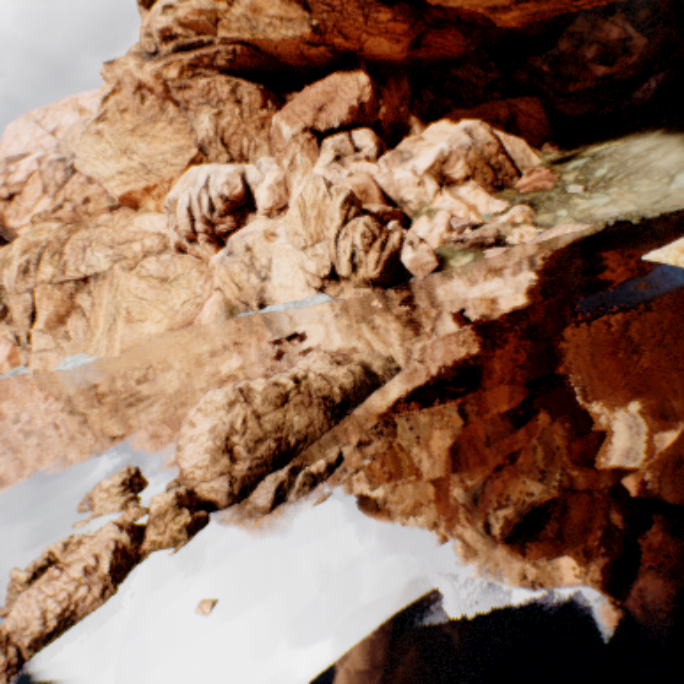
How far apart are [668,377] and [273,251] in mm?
33596

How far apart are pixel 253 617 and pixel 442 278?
25789 millimetres

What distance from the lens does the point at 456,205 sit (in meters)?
39.8

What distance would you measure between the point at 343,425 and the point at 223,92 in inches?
1695

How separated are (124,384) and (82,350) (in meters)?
21.9

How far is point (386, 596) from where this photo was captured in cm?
1070

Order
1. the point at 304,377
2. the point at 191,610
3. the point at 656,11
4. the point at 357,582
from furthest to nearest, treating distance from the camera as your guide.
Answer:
the point at 656,11, the point at 304,377, the point at 191,610, the point at 357,582

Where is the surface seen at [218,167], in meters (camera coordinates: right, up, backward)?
(-11.87, 16.71, -51.82)

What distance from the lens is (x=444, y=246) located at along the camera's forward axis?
3836 centimetres

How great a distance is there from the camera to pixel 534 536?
36.1ft

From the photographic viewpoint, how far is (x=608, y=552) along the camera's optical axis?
10128 millimetres

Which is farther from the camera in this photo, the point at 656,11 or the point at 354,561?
the point at 656,11

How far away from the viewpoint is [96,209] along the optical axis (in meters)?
66.8

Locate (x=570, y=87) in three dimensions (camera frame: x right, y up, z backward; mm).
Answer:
(23400, 26557, -59440)

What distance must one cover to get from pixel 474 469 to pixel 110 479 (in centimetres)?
1186

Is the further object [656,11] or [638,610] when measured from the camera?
[656,11]

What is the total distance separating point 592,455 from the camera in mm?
12822

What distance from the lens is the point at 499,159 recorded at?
138 ft

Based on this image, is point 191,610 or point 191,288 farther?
point 191,288

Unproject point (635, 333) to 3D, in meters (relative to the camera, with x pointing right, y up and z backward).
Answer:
(8.70, 0.34, -17.99)

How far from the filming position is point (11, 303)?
59233 mm

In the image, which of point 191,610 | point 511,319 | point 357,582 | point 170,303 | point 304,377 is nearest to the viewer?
point 357,582

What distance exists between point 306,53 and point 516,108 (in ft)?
61.2
